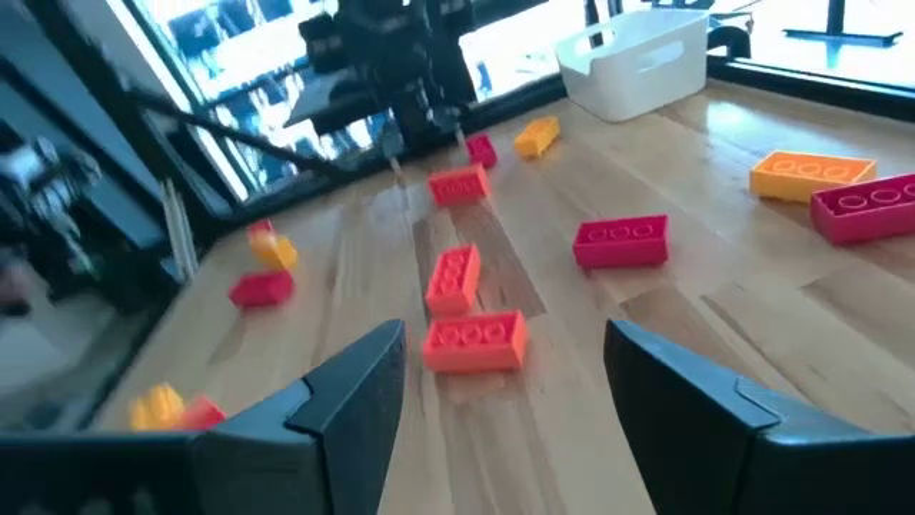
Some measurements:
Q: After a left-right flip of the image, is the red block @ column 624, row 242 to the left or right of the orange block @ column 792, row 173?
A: Right
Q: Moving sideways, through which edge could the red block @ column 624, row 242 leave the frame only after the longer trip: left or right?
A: Left
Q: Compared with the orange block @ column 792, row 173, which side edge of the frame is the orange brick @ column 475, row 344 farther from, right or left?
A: Right
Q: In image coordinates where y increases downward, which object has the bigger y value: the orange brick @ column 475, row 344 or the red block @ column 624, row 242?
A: The orange brick
